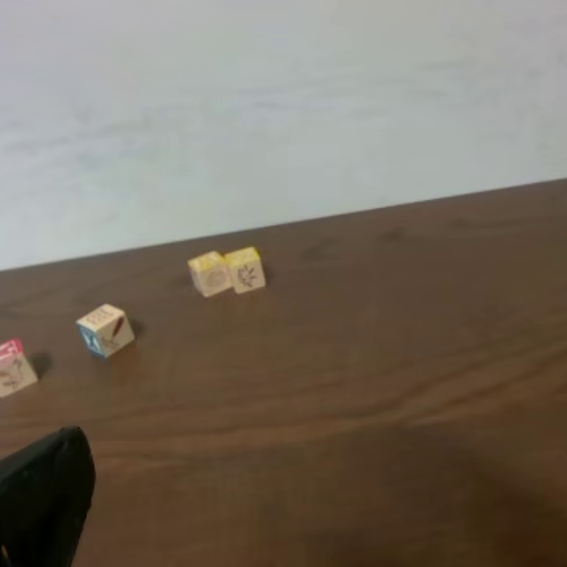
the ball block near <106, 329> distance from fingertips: 0.37 metres
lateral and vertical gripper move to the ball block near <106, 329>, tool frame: left by 0.19 metres, down by 0.14 metres
